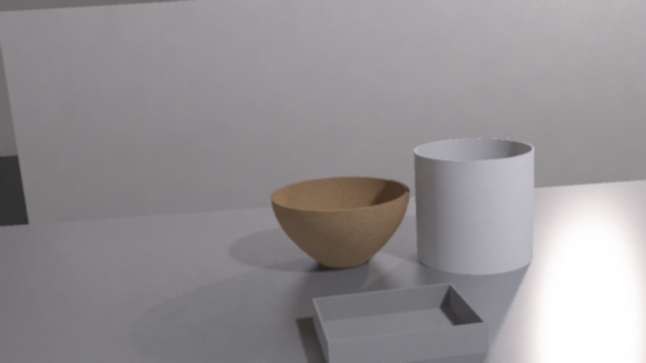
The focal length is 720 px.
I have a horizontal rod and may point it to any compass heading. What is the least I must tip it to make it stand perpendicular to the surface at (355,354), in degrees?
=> 0
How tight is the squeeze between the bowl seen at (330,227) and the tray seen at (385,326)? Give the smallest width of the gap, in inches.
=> 2.6
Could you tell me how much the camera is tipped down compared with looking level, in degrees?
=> 13
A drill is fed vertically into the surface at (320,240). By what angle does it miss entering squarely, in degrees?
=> 60
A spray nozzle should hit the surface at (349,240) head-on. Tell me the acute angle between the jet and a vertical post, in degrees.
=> 60
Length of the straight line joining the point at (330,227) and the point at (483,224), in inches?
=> 4.2
